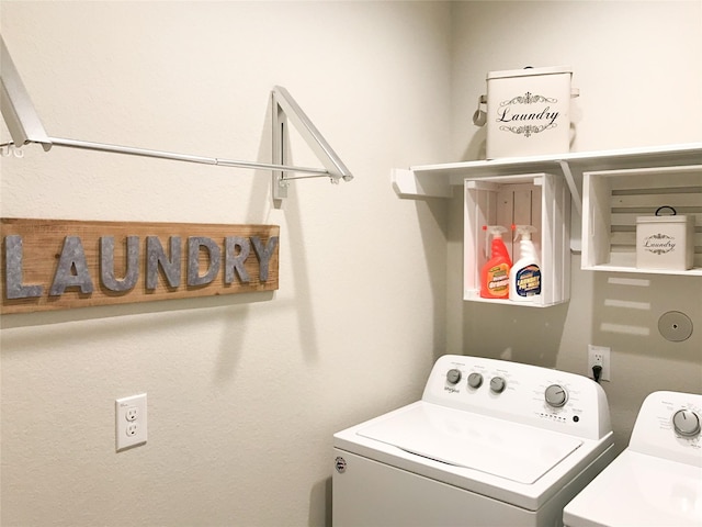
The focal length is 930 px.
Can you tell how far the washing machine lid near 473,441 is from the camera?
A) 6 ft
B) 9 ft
B)
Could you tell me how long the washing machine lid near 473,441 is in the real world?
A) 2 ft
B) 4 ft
A)
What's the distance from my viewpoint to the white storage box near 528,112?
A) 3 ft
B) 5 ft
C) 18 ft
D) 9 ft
D)
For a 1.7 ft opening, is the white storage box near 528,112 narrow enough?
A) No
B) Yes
B)
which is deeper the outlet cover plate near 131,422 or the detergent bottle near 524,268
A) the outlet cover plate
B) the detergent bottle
B)
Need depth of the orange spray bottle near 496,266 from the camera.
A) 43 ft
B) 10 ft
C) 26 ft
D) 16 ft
B)
